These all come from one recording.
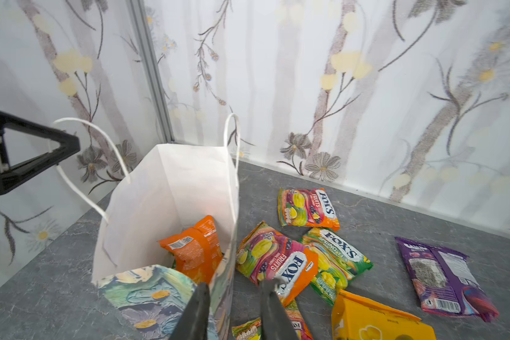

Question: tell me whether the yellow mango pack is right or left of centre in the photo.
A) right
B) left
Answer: A

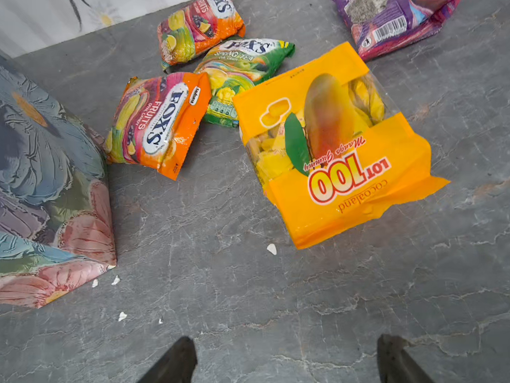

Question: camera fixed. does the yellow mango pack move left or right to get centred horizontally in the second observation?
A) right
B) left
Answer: B

